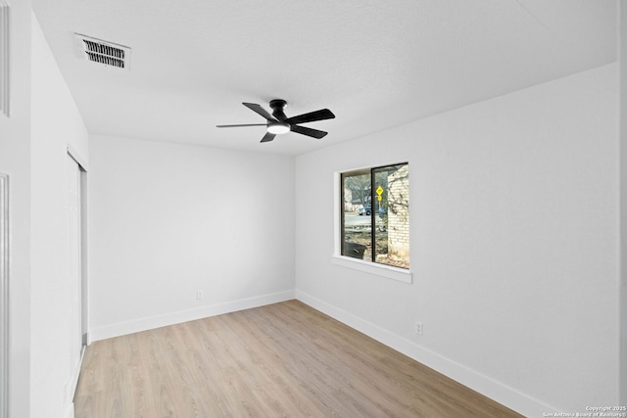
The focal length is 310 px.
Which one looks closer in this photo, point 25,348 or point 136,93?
point 25,348

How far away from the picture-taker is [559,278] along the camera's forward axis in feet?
7.20

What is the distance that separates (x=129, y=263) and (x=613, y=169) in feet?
15.4

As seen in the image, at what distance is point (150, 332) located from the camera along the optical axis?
12.8 ft

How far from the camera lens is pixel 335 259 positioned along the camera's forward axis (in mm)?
4332

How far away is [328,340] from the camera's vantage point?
3656mm

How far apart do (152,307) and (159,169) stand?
1799 millimetres

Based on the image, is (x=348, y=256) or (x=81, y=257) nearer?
(x=81, y=257)

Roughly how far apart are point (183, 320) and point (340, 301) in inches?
84.5

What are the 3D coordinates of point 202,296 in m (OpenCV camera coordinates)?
(-1.57, 1.23, 4.41)

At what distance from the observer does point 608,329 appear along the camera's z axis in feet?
6.48

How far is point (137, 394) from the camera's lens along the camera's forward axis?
2635mm

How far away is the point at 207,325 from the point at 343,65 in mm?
3616

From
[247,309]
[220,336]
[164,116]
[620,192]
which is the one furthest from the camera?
[247,309]

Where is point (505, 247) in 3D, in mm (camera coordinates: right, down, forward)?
(1531, 305, 2494)

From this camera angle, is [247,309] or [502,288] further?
[247,309]

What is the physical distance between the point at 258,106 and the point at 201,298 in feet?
10.5

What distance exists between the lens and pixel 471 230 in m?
2.73

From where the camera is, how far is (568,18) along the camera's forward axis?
1.50 meters

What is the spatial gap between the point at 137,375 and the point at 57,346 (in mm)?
1267

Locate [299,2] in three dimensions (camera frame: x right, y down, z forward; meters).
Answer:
(-0.06, -0.91, 1.38)

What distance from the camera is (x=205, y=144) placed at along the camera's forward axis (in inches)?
169

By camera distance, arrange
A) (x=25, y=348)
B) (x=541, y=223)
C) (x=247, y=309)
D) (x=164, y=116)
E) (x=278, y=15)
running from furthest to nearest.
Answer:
(x=247, y=309), (x=164, y=116), (x=541, y=223), (x=278, y=15), (x=25, y=348)
